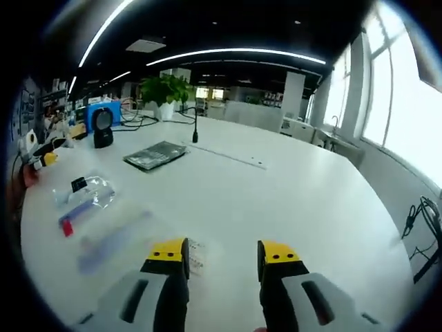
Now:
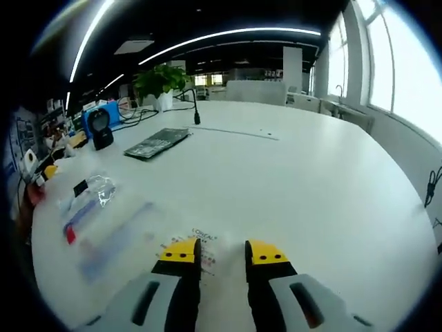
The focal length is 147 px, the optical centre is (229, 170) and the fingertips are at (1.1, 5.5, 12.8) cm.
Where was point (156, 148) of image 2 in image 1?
[155, 161]
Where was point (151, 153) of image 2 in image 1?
[150, 165]
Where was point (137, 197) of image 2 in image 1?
[134, 204]
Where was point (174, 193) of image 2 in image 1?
[170, 207]
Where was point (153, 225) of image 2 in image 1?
[149, 232]
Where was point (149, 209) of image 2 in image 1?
[146, 217]
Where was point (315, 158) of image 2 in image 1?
[302, 189]
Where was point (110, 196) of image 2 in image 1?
[109, 200]
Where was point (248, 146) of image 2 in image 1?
[239, 173]
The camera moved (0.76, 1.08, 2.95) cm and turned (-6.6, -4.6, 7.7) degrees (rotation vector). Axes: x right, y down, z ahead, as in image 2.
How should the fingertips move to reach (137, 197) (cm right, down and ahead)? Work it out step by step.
Same point in image 1: (134, 204)
Lens distortion: noticeable, but triangulation still works here
Corrected for the turn = (134, 204) rotated by (6.6, 4.6, -7.7) degrees = (156, 196)
Parallax in x = 156 - 137 = 19 px
Pixels from centre = 156 - 229 = -73 px
Depth = (focal length * move right - pixels from centre * move ahead) / parallax = (147 * 0.76 - (-73) * 2.95) / 19 = (111.72 - (-215.35)) / 19 = 327.07 / 19 = 17.2 cm
Right of the camera ≈ -12.9 cm
Down from the camera ≈ 3.7 cm
From the fingertips = (right, down, depth) - fingertips = (-12.9, 3.7, 17.2) - (1.1, 5.5, 12.8) = (-14.0, -1.8, 4.4) cm
Would closing now pinch that exact spot? no
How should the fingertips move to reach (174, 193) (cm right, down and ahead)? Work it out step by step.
Same point in image 1: (170, 207)
Lens distortion: too large to triangulate
Depth ≈ 17.8 cm
Right of the camera ≈ -7.1 cm
Down from the camera ≈ 2.9 cm
From the fingertips = (right, down, depth) - fingertips = (-7.1, 2.9, 17.8) - (1.1, 5.5, 12.8) = (-8.2, -2.6, 5.0) cm
Would closing now pinch that exact spot? no
